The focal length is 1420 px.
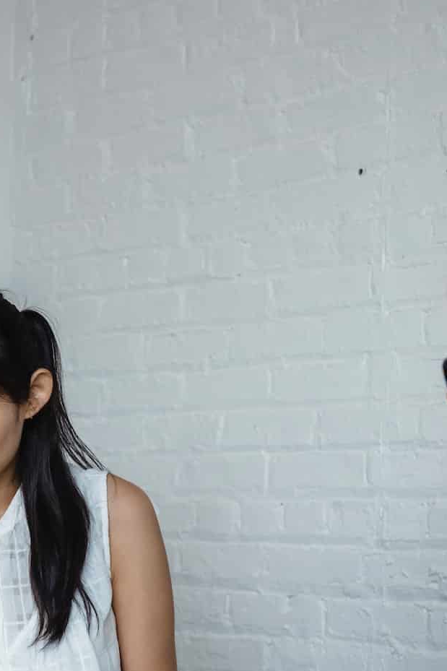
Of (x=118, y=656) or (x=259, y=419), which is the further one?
(x=259, y=419)

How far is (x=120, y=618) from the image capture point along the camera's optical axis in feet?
6.47

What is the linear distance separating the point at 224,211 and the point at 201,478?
51cm

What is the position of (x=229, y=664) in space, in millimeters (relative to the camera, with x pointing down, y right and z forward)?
(608, 12, 2593)

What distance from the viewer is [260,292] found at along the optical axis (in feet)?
8.65

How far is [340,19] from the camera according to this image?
2.56m

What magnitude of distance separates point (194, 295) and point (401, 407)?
0.55m

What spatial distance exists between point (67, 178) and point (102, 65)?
25 centimetres

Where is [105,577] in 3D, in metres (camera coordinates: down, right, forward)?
(0.34, -0.16, 1.96)

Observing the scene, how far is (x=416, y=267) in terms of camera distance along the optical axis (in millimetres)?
2397

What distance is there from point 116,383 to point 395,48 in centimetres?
87

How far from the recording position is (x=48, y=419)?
2.00 meters

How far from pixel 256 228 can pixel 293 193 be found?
0.34ft

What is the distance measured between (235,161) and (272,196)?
128 mm

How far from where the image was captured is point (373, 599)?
238 centimetres

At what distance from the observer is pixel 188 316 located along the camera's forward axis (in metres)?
2.77

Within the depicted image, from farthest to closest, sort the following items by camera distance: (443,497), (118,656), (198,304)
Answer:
(198,304) → (443,497) → (118,656)

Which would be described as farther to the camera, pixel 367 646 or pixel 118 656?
pixel 367 646

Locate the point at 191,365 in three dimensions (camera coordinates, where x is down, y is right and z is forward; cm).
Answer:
(6, -6, 274)

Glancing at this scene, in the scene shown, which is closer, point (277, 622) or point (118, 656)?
point (118, 656)

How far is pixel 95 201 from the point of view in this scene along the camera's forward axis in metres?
3.00

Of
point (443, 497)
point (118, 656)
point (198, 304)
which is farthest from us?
point (198, 304)

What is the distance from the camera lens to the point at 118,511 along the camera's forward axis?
6.57 ft
